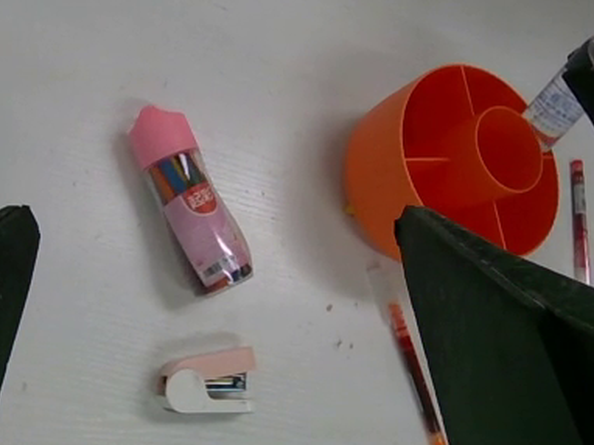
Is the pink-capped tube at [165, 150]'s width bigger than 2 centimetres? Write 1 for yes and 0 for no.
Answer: 1
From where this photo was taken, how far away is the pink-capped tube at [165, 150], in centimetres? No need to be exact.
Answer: 40
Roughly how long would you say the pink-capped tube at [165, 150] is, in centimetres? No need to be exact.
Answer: 13
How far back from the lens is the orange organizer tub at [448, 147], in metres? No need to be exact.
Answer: 0.42
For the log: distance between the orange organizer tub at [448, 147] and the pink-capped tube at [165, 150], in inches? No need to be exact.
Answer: 8
